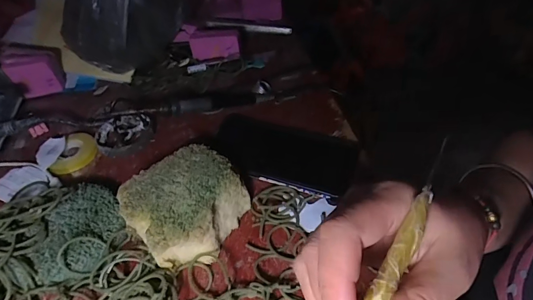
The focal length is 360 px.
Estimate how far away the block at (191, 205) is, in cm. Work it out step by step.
Edges: (139, 236), (239, 176)
Physical span across the line of sight ~ 10.9 cm
Apparent span = sqrt((239 - 139)**2 + (236 - 176)**2) = 117 px
Distance from the camera = focal length * physical span / apparent span = 360 * 10.9 / 117 = 33.5 cm
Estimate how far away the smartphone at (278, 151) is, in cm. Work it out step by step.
Edges: (216, 138), (354, 171)
Physical span across the line of sight ~ 15.6 cm
Apparent span = sqrt((354 - 216)**2 + (171 - 138)**2) = 142 px
Distance from the camera = focal length * physical span / apparent span = 360 * 15.6 / 142 = 39.5 cm
